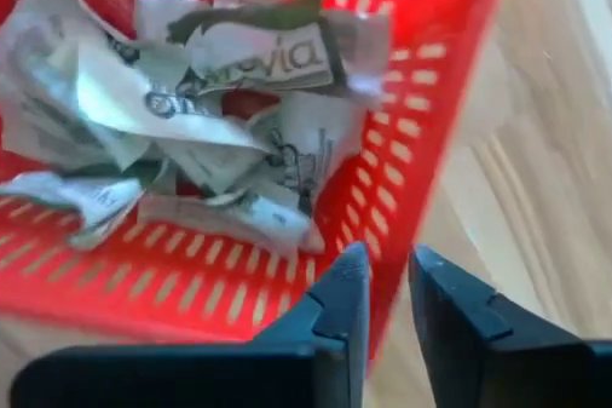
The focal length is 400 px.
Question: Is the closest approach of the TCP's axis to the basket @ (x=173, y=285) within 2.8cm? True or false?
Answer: false

